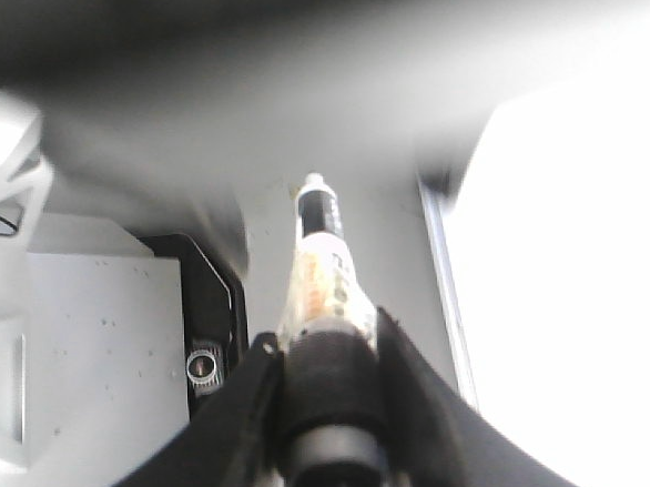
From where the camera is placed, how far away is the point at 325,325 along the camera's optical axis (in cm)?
11.2

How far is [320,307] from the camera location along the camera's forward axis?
11.9cm

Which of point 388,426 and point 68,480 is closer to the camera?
point 388,426

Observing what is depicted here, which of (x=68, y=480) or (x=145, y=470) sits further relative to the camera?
(x=68, y=480)

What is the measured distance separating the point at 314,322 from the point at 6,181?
45.6 centimetres

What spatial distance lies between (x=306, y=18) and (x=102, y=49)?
0.092m

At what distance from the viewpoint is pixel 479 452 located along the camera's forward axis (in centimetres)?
7.0

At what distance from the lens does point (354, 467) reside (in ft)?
0.287

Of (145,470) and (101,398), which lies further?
(101,398)

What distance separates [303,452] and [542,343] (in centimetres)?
35.0

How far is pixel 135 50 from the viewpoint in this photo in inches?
9.64

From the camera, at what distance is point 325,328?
0.365 feet

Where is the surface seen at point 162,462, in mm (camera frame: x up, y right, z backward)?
(-28, -21, -71)

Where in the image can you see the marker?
(321, 257)

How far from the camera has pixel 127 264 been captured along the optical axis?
0.781 m

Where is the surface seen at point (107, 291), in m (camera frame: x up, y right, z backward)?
(-0.062, -0.286, -0.721)

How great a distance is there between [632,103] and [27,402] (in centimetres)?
58.7

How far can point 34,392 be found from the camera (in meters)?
0.570
